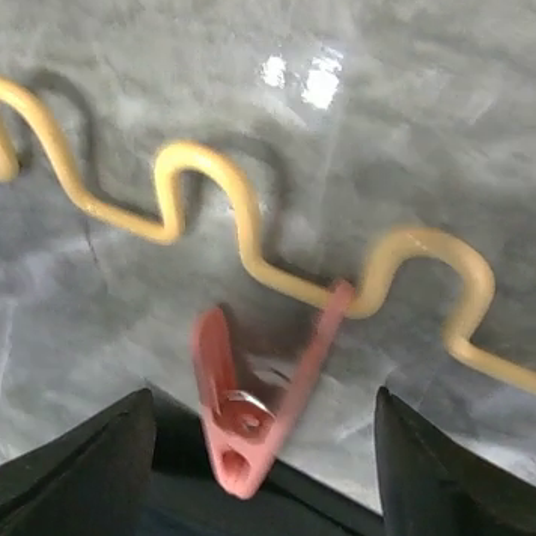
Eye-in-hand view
### If this photo were printed and then turned round through a full circle, which side would the wavy bar at (175,179) be on, left or right?
left

### If the hand sits mid-frame, which side of it, left or right, has more room to spare because of the wavy bar at (175,179)?
right

